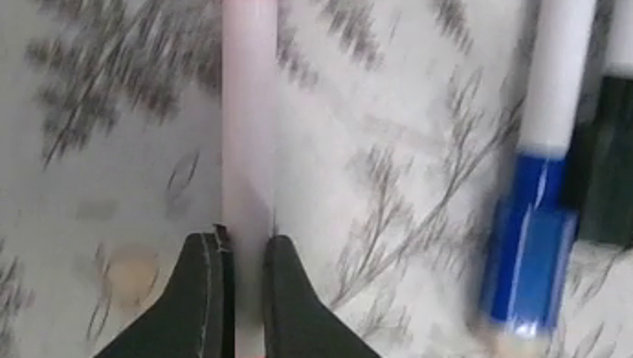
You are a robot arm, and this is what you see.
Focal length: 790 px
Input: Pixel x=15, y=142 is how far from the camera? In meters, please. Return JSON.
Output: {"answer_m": 0.146}
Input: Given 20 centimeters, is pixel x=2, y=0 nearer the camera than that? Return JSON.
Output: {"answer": true}
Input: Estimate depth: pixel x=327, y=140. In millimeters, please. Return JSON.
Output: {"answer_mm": 153}
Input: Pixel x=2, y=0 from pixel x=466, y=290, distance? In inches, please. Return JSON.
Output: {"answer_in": 4.2}
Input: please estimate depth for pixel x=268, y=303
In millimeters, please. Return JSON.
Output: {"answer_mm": 105}
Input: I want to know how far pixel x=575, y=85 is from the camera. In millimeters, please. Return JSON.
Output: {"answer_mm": 147}
